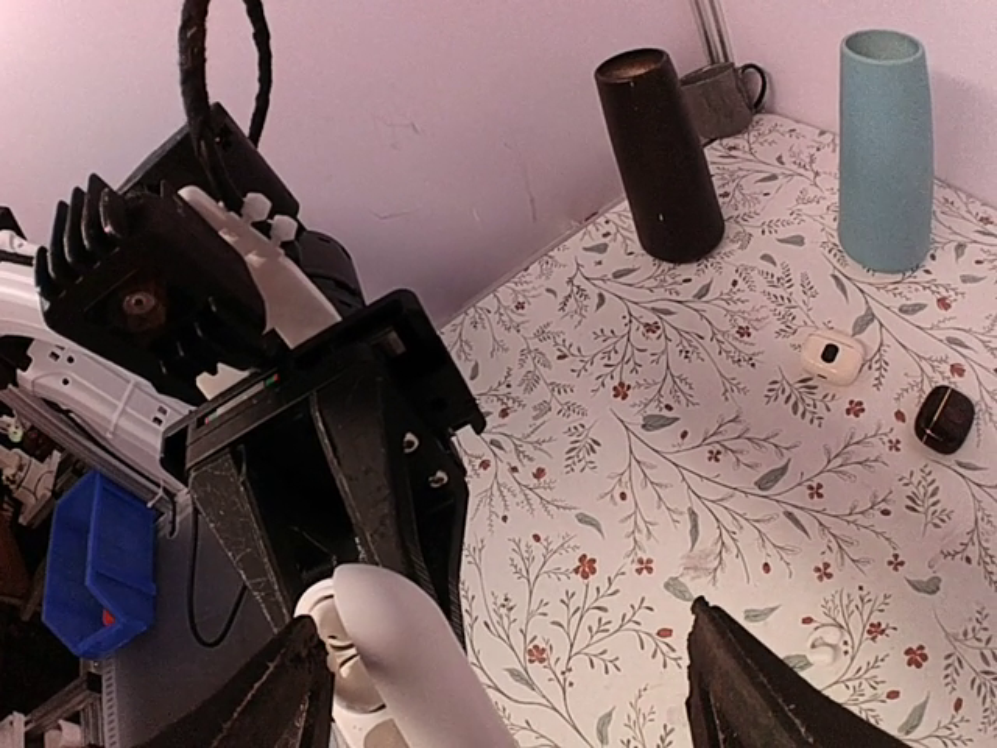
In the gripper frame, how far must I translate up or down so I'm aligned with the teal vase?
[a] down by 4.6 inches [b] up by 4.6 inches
b
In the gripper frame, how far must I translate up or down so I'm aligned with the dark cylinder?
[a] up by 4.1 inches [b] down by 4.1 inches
a
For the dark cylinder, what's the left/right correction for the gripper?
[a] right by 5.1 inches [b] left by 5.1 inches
a
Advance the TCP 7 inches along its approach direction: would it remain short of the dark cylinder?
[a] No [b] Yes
b
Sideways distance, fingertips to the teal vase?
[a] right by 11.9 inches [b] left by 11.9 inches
a
